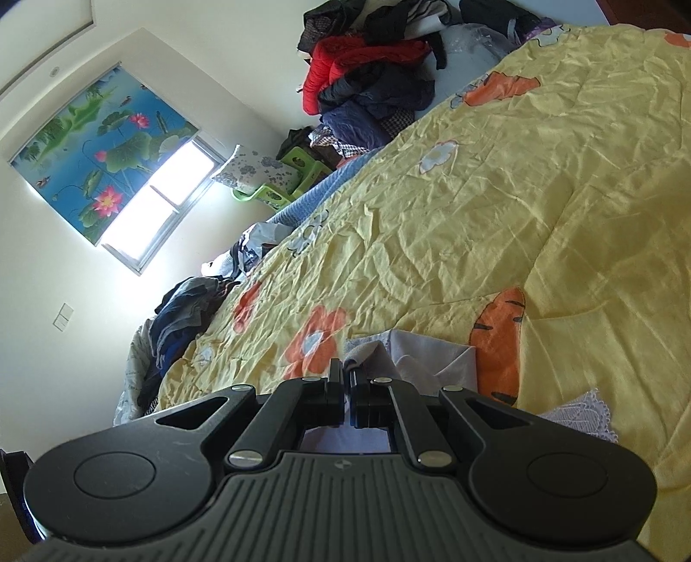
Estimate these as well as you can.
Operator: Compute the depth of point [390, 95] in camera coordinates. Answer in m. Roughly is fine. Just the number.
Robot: 1.13
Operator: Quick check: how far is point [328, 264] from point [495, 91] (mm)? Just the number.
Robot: 351
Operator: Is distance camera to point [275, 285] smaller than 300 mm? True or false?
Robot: false
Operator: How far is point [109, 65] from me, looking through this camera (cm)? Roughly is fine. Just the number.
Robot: 170
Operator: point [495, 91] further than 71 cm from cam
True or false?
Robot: false
